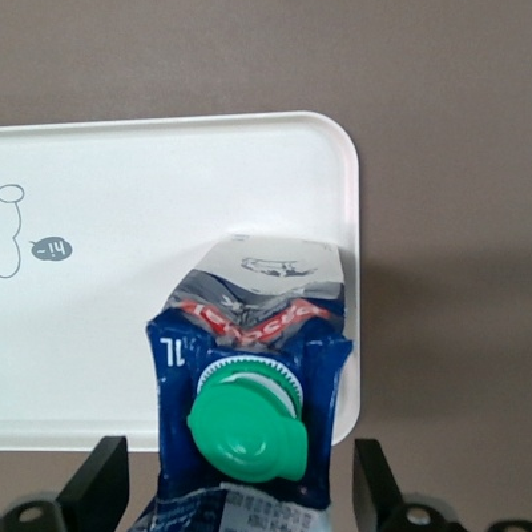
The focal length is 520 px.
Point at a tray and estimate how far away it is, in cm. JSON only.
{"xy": [43, 240], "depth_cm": 34.5}
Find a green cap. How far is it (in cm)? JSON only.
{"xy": [250, 432], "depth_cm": 14.1}
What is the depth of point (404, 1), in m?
0.303
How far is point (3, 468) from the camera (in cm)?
38.1
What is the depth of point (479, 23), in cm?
30.2
